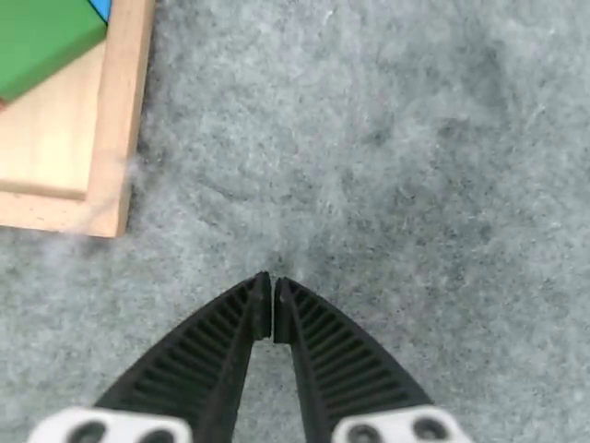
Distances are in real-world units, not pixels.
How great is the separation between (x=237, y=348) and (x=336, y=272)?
5.2 cm

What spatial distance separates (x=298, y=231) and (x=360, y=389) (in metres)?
0.064

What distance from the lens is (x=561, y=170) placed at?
0.497 feet

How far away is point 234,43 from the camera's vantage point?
0.137m

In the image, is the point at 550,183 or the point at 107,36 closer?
the point at 107,36

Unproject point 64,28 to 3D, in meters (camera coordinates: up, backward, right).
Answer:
(0.059, -0.127, -0.073)

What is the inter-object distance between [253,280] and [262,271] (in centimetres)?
1.2

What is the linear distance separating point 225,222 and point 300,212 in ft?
0.082

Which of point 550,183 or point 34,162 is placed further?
point 550,183

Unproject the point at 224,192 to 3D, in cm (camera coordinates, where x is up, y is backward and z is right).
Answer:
(1.0, -13.7, -2.6)

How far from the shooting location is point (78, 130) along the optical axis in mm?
131

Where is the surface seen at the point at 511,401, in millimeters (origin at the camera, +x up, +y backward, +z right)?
(-65, -151, 75)

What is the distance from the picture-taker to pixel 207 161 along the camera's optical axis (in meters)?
0.137

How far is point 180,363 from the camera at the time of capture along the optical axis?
92 mm

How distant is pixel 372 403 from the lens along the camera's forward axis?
0.273ft

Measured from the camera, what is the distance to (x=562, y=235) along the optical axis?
15.2cm

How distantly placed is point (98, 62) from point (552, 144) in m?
0.157

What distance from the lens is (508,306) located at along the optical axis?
15.0 cm

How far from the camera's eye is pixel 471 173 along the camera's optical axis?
147mm
